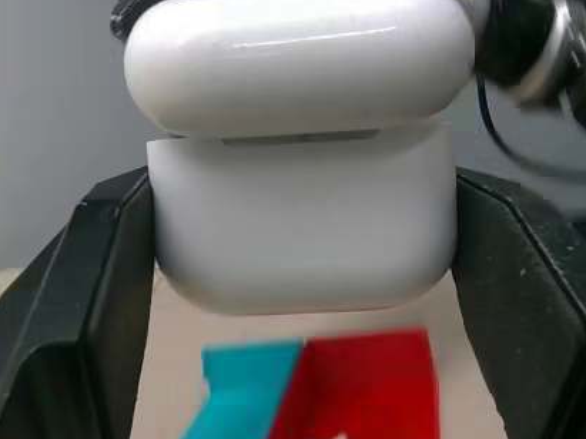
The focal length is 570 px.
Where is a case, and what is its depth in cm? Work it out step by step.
Location: (304, 227)
Endpoints: (156, 232), (455, 212)
Size in pixels = √((455 - 156)² + (232 - 212)²) = 300 px
Actual size ≈ 4.8 cm
Distance from the camera = focal length · actual size / size in pixels = 570 · 4.8 / 300 = 9.1 cm
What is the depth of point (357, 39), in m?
0.08
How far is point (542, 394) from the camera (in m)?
0.07
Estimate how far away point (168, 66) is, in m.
0.08
